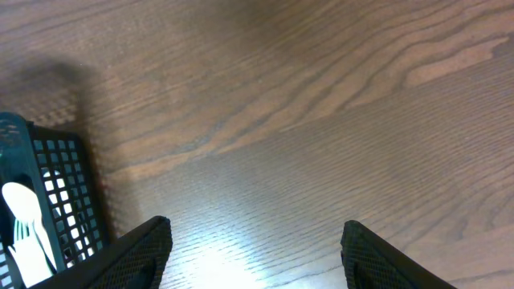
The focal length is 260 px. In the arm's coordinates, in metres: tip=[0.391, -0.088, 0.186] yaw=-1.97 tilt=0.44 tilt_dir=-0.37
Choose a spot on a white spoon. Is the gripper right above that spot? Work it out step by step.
White spoon: pixel (20, 197)
Where the gripper would land: (257, 177)
Offset right in the image ≈ -0.261 m
Offset up in the image ≈ -0.023 m
Image right, in the arm's axes = (cos(yaw), sin(yaw)) = (cos(-1.97), sin(-1.97)) = (-0.389, -0.921)
Image up, in the arm's axes = (-sin(yaw), cos(yaw)) = (0.921, -0.389)
Move = offset right × image right + offset up × image up = -0.261 × (-0.389, -0.921) + (-0.023) × (0.921, -0.389) = (0.080, 0.249) m
Target = tip + move = (0.391, -0.088) + (0.080, 0.249) = (0.471, 0.161) m
Length of the move = √(0.080² + 0.249²) = 0.262 m
Lined up (within 0.02 m)? 0.262 ≥ 0.02, so no
